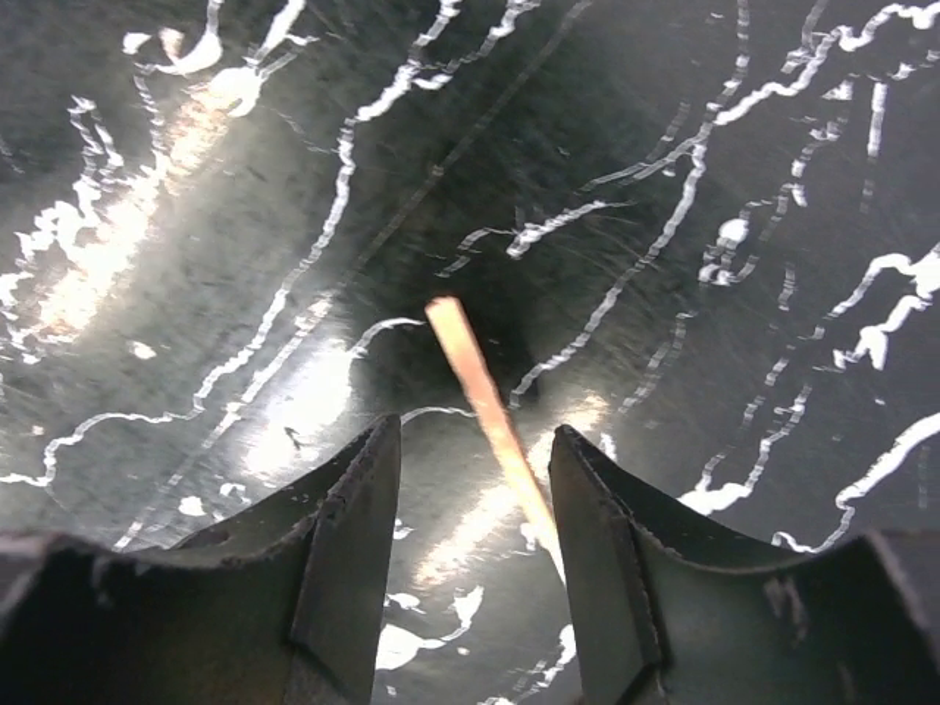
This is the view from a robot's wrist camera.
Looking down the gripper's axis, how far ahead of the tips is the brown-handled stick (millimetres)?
27 mm
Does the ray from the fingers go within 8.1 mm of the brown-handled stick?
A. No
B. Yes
A
